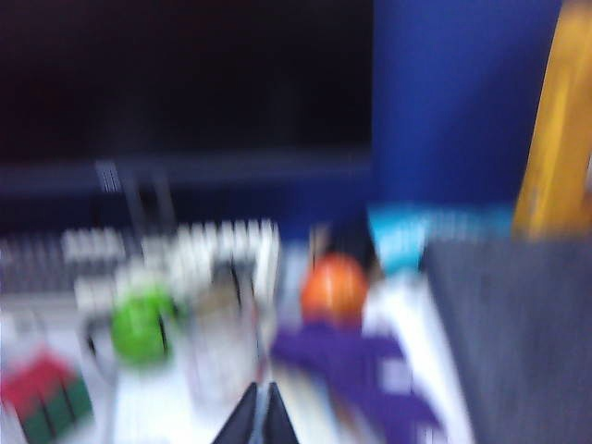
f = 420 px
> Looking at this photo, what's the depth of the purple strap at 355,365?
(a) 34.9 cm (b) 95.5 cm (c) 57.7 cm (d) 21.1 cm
a
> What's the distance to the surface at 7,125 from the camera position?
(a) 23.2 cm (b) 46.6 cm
b
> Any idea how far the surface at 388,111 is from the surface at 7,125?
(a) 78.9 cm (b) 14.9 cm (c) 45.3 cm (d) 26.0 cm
c
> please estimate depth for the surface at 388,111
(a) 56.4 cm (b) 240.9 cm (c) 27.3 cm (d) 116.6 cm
a
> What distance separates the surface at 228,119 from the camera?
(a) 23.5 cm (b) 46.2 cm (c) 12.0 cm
b
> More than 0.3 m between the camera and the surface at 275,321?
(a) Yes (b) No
a
